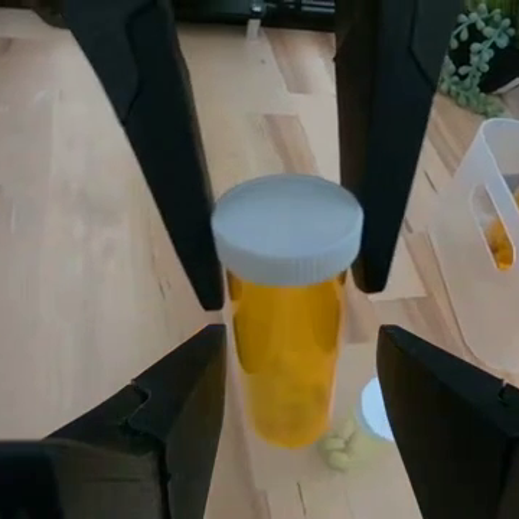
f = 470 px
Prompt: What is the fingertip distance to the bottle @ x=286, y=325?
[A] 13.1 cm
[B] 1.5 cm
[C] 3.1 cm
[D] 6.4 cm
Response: C

